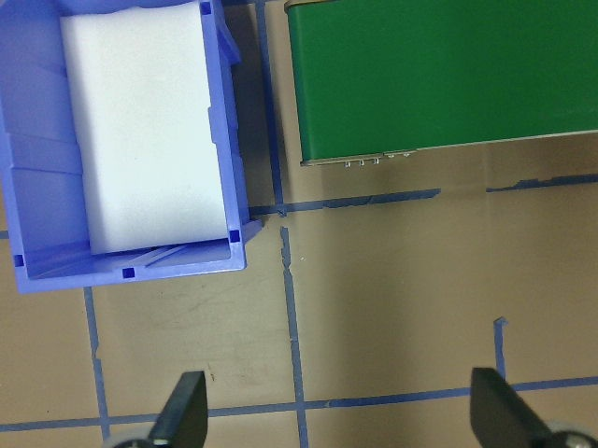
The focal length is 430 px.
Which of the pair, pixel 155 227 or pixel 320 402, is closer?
pixel 155 227

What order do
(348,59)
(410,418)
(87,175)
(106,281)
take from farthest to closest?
(410,418) → (87,175) → (348,59) → (106,281)

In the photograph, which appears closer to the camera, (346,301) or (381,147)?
(381,147)

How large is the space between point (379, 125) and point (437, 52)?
0.293 feet

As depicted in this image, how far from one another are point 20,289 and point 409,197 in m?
0.404

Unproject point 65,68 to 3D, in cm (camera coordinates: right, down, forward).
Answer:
(-25.7, -16.9, 46.8)

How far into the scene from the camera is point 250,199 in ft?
1.675

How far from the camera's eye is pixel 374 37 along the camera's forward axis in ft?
1.392

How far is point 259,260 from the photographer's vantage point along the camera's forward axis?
1.696ft

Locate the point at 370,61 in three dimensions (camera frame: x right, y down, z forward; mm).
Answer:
(67, -161, 426)

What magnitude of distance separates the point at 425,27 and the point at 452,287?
0.940 feet

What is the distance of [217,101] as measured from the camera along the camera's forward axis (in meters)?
0.373

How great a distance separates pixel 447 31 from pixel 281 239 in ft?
0.920

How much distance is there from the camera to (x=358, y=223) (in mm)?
508

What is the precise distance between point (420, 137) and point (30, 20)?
0.402 meters

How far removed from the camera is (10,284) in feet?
1.740

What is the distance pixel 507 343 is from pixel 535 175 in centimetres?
20.0

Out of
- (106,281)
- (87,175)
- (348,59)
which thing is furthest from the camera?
(87,175)

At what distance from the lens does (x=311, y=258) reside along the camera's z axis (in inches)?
20.24

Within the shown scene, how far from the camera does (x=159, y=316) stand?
1.731ft

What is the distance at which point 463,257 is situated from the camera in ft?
1.662

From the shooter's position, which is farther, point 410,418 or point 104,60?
point 410,418

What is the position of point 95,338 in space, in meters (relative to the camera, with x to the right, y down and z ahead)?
(-0.256, 0.141, 0.533)
